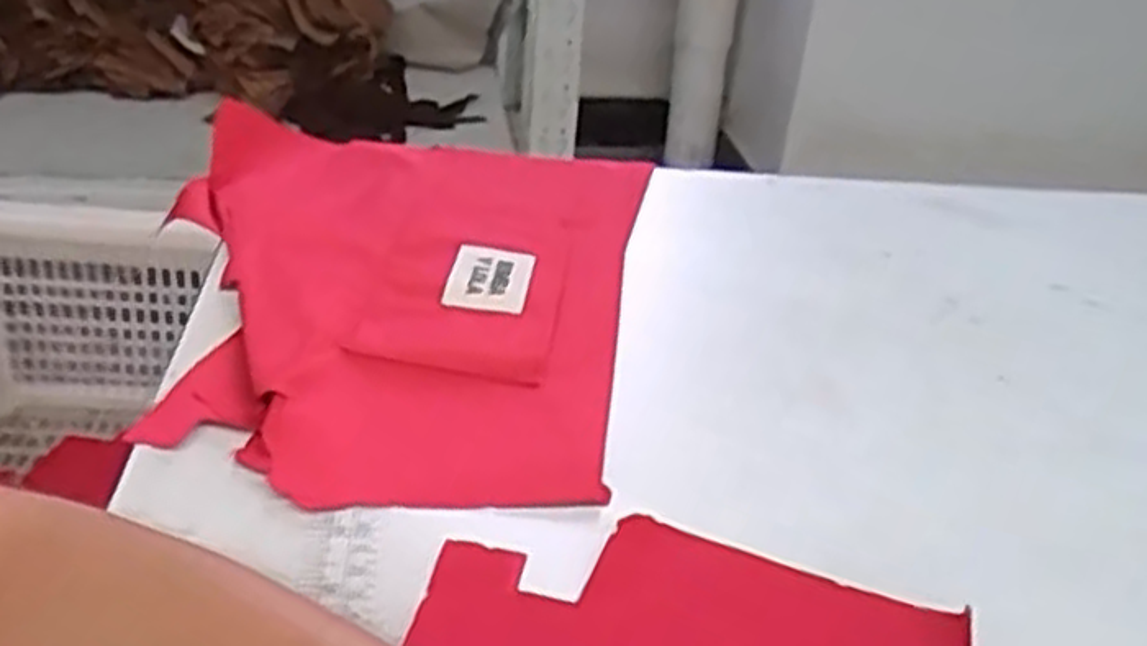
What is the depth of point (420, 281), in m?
0.47
